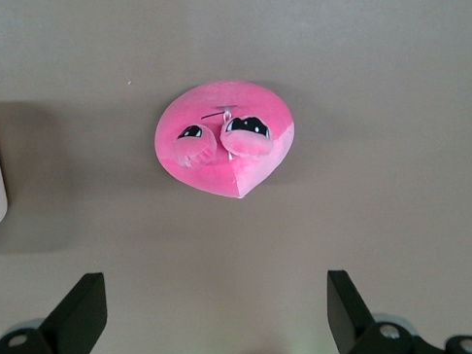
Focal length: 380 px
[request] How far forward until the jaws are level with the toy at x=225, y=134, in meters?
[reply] 0.25 meters
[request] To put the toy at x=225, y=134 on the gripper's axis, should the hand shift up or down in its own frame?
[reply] up
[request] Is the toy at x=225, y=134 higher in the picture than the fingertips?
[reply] yes
